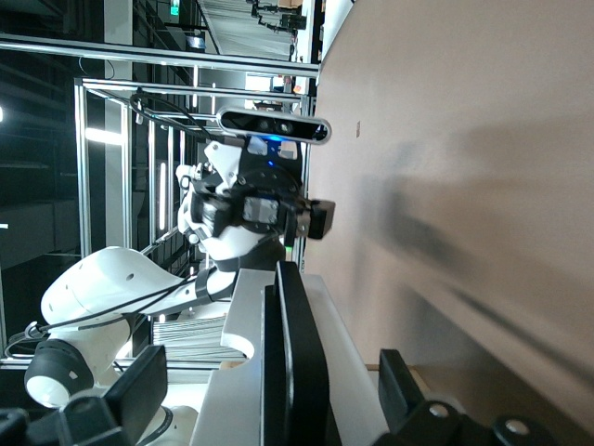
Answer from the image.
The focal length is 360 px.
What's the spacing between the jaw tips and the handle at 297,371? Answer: Around 35 millimetres.
